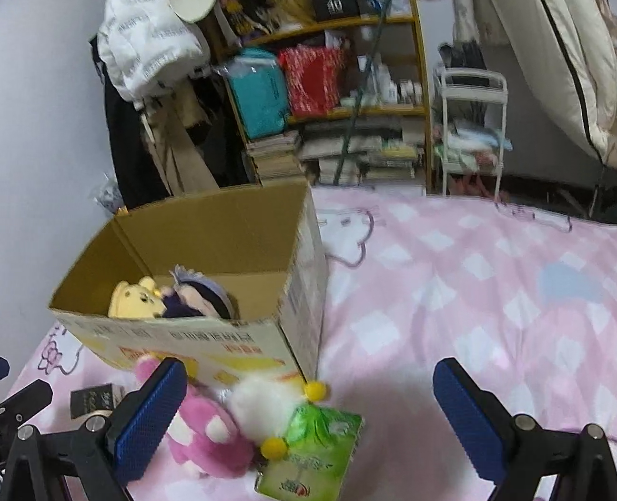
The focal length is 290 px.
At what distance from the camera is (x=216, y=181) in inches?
44.56

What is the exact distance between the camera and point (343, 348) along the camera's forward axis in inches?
9.57

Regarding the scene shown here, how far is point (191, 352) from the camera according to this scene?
180mm

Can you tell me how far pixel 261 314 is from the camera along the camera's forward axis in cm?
28.4

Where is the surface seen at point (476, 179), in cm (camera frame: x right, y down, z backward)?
(67.9, -30.4, -103.8)

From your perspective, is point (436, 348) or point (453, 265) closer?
point (436, 348)

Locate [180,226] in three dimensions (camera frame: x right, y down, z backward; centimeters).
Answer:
(-13.6, -2.8, -29.3)

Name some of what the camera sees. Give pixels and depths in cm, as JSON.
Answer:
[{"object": "bed", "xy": [526, 293], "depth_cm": 24.0}, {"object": "purple doll", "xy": [197, 298], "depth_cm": 23.9}, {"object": "open cardboard box", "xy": [217, 336], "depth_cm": 15.7}, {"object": "pink plush", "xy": [212, 436], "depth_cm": 15.6}, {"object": "green tissue pack", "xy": [317, 460], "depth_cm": 14.9}, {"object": "white fluffy toy", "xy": [264, 407], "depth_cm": 17.2}]

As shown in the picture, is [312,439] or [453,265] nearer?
[312,439]

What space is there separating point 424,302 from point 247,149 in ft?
3.21

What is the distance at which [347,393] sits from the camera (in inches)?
8.26

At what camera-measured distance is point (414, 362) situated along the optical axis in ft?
0.71

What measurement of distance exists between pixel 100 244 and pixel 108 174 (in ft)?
3.47

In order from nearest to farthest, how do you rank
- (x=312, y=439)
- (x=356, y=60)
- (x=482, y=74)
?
(x=312, y=439), (x=482, y=74), (x=356, y=60)

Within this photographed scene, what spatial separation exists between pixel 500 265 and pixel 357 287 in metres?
0.17

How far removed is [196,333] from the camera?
0.16 meters

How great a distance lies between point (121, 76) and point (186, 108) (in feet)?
1.02

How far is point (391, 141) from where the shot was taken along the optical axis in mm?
997
